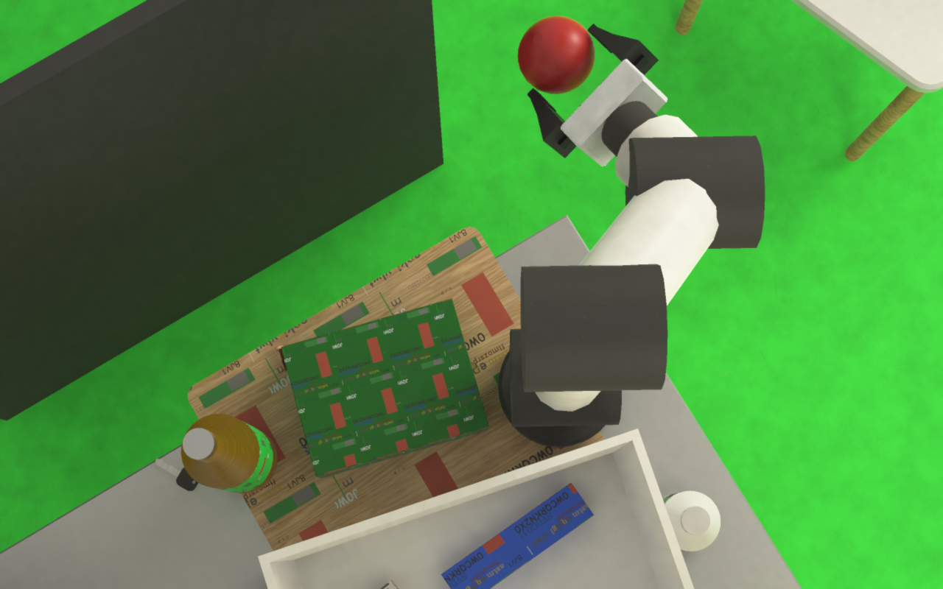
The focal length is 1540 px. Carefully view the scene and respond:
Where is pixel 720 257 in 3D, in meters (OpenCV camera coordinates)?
(0.440, -0.066, 2.718)

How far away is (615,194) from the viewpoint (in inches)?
107.73

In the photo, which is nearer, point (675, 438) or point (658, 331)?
point (658, 331)

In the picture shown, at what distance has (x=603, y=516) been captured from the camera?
1.747 m

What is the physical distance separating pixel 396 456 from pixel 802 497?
1.129 meters

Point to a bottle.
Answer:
(228, 454)

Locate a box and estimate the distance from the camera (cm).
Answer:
[520,542], 170.7 cm

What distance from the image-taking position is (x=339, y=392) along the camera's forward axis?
1712 mm

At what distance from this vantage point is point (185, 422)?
2.672m

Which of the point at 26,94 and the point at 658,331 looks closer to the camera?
the point at 658,331

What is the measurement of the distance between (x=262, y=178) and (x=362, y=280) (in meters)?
0.537

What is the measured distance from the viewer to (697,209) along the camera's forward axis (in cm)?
135.9

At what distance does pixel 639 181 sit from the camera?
1375 mm

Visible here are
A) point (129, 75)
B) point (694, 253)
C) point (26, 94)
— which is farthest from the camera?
point (129, 75)

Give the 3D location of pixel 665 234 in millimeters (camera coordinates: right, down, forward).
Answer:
(167, -52, 1323)

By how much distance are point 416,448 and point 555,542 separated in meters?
0.186

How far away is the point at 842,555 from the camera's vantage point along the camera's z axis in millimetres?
2636

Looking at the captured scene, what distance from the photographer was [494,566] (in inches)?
67.03

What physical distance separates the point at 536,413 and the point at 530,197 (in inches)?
45.43
